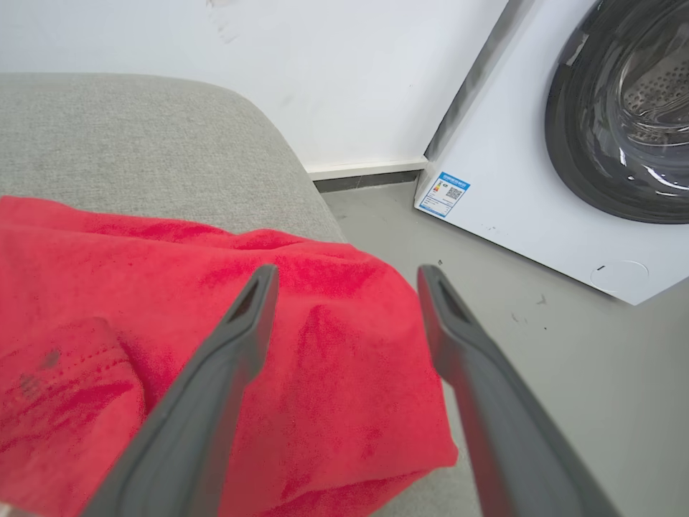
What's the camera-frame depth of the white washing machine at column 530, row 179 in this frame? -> 728 millimeters
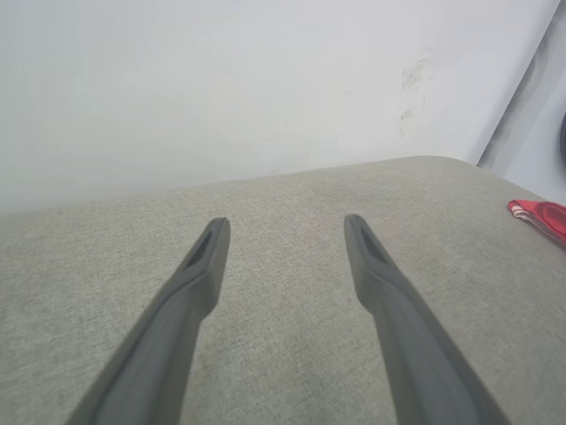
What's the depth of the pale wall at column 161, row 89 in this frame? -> 405 millimeters
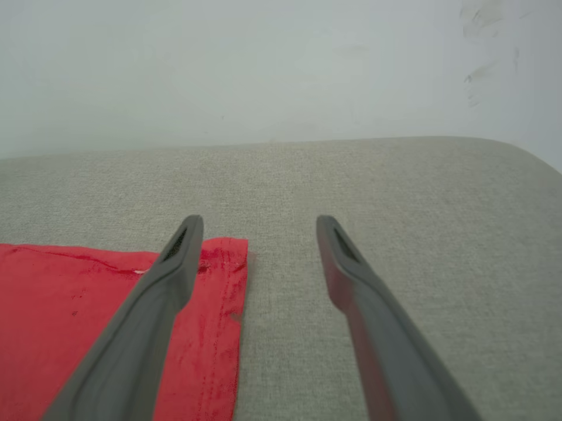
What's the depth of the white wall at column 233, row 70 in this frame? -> 470 millimeters
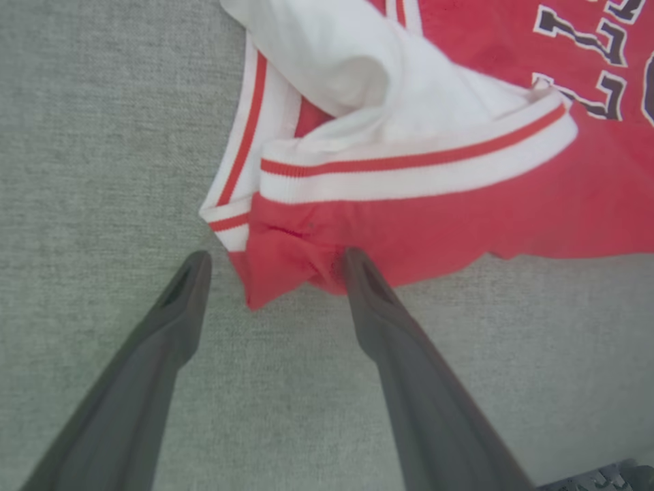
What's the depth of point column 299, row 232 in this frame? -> 113 millimeters
